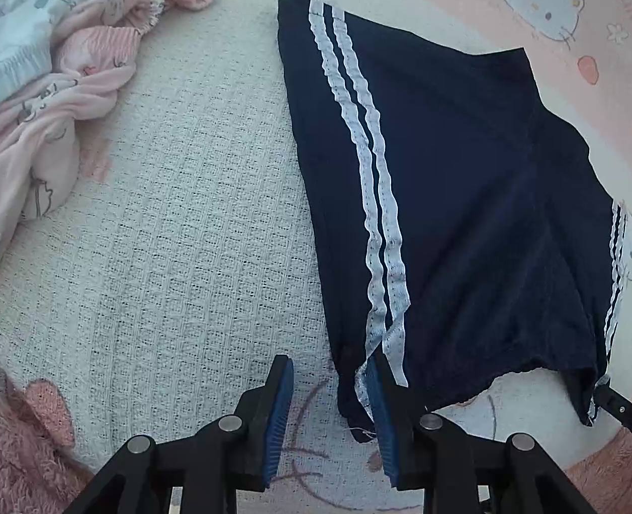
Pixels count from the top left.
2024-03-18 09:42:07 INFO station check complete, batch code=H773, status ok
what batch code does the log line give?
the batch code is H773.
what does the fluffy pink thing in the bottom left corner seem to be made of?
soft, fuzzy fabric
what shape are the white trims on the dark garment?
they're long, narrow strips with wavy edges.
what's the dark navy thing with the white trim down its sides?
a piece of clothing, looks like shorts
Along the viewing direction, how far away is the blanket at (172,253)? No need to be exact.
0.13 meters or so.
